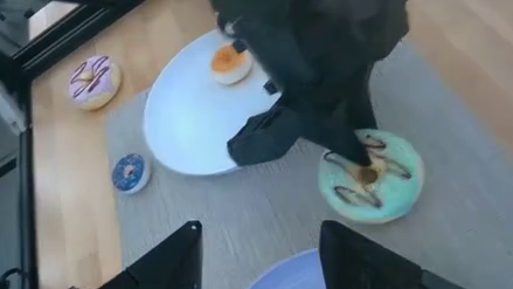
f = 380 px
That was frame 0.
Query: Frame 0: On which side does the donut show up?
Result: left
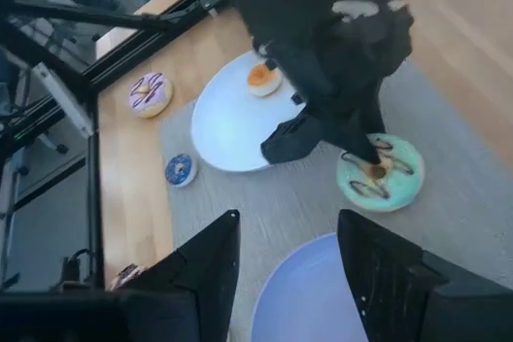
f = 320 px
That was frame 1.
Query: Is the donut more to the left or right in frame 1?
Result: left
